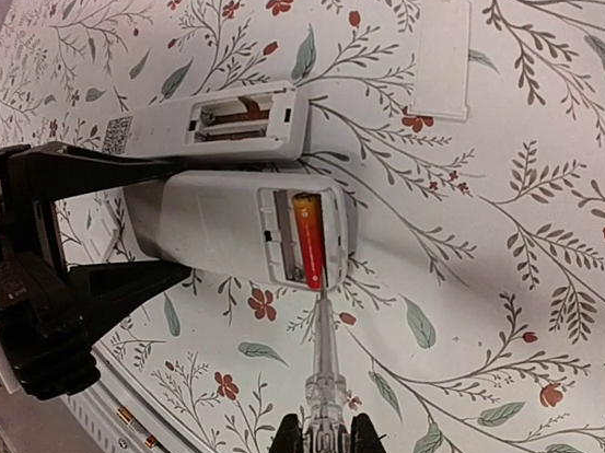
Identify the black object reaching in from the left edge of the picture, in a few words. a black gripper
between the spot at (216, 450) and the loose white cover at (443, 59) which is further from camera The spot at (216, 450) is further.
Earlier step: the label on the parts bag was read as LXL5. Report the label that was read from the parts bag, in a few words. LXL5
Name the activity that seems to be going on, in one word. Assembly
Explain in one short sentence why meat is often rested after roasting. Resting helps the meat hold on to its juices when it is cut.
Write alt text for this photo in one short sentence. A black gripper holds a white device with an open compartment on a floral tablecloth.
